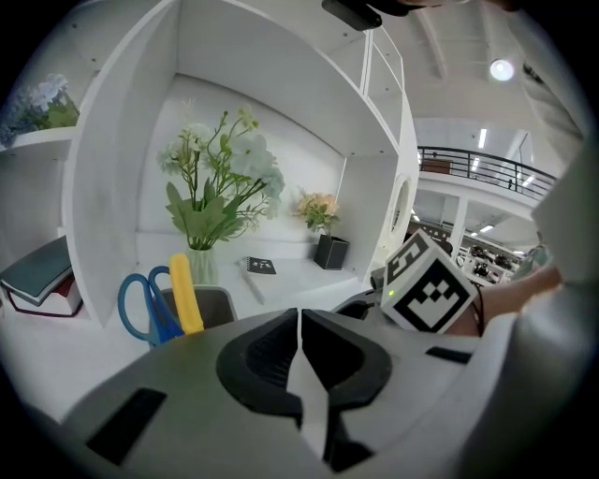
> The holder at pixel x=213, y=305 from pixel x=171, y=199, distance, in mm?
138 millimeters
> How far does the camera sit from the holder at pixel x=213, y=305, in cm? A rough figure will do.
15 centimeters
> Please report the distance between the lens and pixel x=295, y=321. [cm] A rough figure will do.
9 centimeters
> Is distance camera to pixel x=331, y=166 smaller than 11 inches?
no
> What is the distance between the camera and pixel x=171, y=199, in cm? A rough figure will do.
13 centimeters
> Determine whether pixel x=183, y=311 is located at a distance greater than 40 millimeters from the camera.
yes
